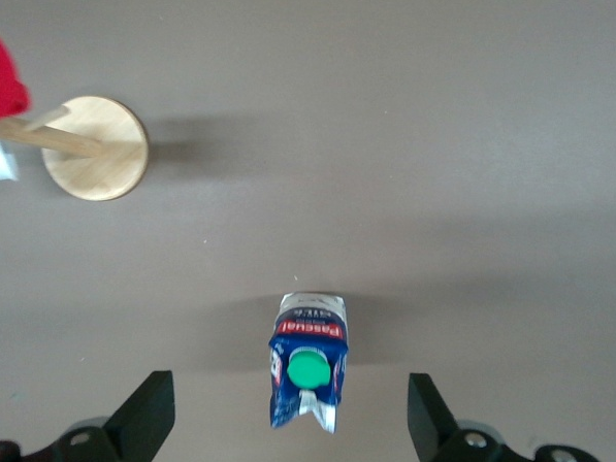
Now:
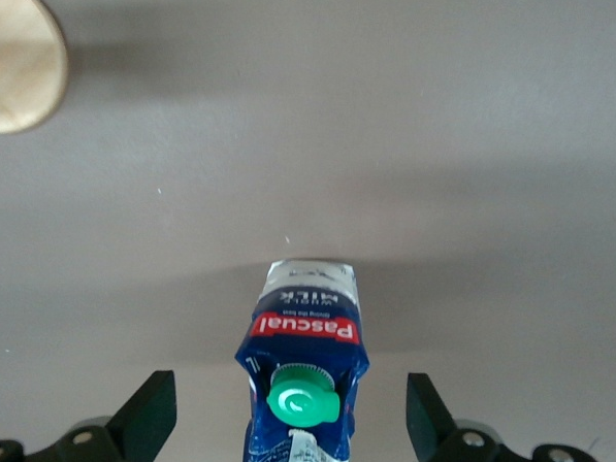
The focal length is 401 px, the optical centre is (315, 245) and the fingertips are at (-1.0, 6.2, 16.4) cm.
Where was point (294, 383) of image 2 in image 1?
[303, 360]
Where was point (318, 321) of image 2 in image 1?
[318, 325]
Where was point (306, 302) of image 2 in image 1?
[310, 316]
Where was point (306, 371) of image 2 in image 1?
[311, 354]
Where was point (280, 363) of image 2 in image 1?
[294, 349]
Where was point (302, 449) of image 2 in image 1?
[308, 401]
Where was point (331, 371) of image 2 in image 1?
[326, 354]
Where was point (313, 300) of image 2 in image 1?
[314, 315]
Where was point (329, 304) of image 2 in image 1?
[325, 317]
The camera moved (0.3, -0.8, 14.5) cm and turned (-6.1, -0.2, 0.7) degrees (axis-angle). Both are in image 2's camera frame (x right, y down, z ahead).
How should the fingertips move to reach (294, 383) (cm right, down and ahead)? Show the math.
Match in image 1: (303, 360)
Lens distortion: small
Without the rotation = (303, 360) rotated by (6.1, 0.2, -0.7) degrees = (306, 315)
Disparity in y = 315 - 383 = -68 px
Pixels from centre = 315 - 245 = 70 px
Depth = (focal length · move down - pixels from centre · move ahead) / disparity = (401 · (-0.8) - 70 · 14.5) / (-68) = (-320.8 - 1015) / (-68) = -1335.8 / (-68) = 19.6 cm
Right of the camera = (x - centre x) · depth / focal length = (294 - 315) · 19.6 / 401 = -1.0 cm
Down from the camera = (y - centre y) · depth / focal length = (383 - 245) · 19.6 / 401 = 6.7 cm
Offset = (right, down, depth) - fingertips = (-1.0, 6.7, 19.6) - (-1.0, 6.2, 16.4) = (0.0, 0.5, 3.2) cm
Would closing now pinch that exact spot? no
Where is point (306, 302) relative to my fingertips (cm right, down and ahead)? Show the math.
Match in image 1: (310, 316)
Lens distortion: small
Without the rotation = (310, 316) rotated by (6.1, 0.2, -0.7) degrees = (312, 273)
Disparity in y = 273 - 302 = -29 px
Pixels from centre = 273 - 245 = 28 px
Depth = (focal length · move down - pixels from centre · move ahead) / disparity = (401 · (-0.8) - 28 · 14.5) / (-29) = (-320.8 - 406) / (-29) = -726.8 / (-29) = 25.1 cm
Right of the camera = (x - centre x) · depth / focal length = (306 - 315) · 25.1 / 401 = -0.6 cm
Down from the camera = (y - centre y) · depth / focal length = (302 - 245) · 25.1 / 401 = 3.6 cm
Offset = (right, down, depth) - fingertips = (-0.6, 3.6, 25.1) - (-1.0, 6.2, 16.4) = (0.4, -2.6, 8.7) cm
Would closing now pinch that exact spot? no
